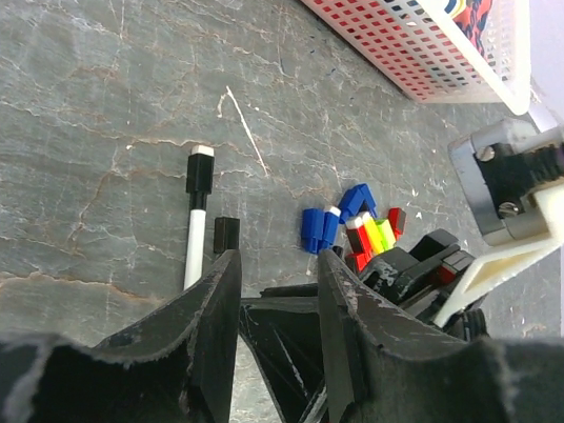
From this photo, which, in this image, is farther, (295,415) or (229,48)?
(229,48)

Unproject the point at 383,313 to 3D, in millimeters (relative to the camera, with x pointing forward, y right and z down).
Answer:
(90, 22, 22)

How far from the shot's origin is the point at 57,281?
0.200 m

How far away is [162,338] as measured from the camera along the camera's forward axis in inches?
2.99

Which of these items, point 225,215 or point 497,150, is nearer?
point 497,150

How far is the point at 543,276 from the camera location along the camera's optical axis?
2.262 ft

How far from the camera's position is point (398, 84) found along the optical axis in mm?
419

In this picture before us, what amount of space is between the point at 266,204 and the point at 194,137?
71 mm

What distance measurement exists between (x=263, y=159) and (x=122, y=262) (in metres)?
0.124

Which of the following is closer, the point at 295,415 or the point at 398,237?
the point at 295,415

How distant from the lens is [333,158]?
1.149 feet

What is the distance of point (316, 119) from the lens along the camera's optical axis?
341 millimetres

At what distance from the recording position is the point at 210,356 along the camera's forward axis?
0.083 metres

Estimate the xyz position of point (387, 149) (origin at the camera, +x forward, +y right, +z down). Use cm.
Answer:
(40.8, 10.6, -6.1)

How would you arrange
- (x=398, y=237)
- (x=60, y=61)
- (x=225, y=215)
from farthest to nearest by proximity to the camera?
1. (x=398, y=237)
2. (x=225, y=215)
3. (x=60, y=61)

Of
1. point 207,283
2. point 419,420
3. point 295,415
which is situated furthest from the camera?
point 295,415

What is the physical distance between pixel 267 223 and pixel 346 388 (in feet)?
0.711

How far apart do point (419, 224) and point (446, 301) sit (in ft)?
0.989

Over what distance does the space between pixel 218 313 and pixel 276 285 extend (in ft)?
0.659

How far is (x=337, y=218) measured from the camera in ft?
1.069

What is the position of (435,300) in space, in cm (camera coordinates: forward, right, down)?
(14.9, 5.6, 3.2)

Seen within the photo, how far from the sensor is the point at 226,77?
0.284m
